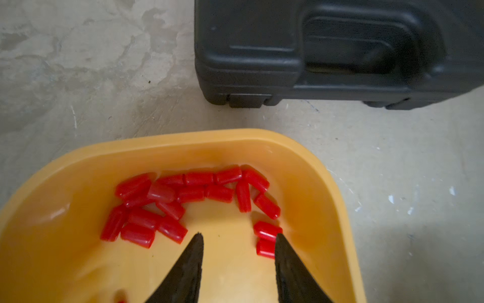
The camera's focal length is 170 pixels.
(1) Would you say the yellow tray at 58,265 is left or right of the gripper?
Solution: Left.
